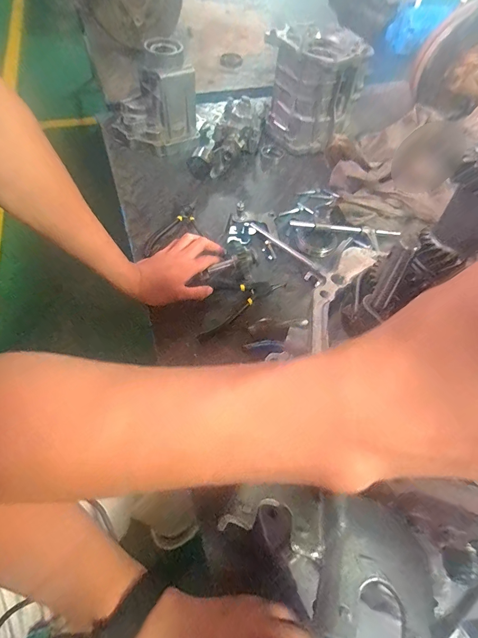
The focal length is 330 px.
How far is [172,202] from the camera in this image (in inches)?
24.48

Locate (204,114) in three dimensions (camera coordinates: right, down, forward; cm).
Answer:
(-8.2, -48.3, 78.3)

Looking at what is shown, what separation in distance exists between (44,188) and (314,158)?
58.6cm

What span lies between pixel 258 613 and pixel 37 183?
431mm

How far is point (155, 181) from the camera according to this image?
65.1cm

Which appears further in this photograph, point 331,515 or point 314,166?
point 314,166

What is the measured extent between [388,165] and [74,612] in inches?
30.72

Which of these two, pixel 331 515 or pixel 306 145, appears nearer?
pixel 331 515

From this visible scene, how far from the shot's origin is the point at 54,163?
0.317m

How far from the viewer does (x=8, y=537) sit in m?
0.280

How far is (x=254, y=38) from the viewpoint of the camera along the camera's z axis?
1051mm

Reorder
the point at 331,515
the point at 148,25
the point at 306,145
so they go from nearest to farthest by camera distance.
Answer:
the point at 331,515
the point at 306,145
the point at 148,25

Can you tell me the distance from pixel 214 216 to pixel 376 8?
3.009 ft

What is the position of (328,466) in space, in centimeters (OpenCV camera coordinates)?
(3.4, 5.6, 12.5)

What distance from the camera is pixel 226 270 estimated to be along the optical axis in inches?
20.69

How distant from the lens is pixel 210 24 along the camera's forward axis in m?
1.077

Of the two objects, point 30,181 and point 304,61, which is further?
point 304,61

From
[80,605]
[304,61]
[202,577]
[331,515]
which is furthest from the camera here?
[304,61]

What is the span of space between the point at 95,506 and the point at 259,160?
2.244ft

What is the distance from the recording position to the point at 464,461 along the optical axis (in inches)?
4.63

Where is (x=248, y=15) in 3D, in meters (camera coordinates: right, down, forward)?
(0.031, -0.971, 1.059)

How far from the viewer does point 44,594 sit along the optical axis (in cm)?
26.6

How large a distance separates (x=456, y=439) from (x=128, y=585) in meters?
0.283
